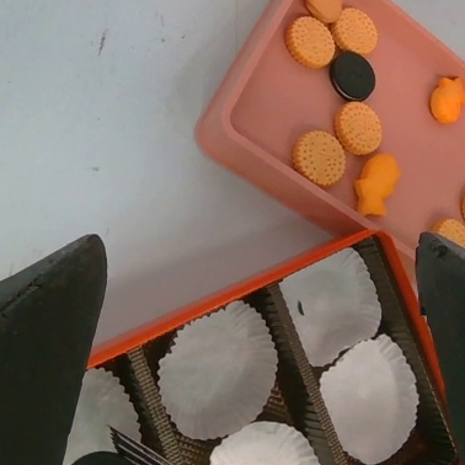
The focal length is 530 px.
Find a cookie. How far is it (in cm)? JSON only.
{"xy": [319, 156], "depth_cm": 43.8}
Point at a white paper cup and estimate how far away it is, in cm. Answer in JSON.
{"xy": [369, 395], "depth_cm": 43.3}
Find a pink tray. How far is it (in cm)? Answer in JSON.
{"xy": [276, 101], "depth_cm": 44.7}
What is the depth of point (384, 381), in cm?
43.2
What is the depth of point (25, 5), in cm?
38.1
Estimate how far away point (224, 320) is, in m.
0.38
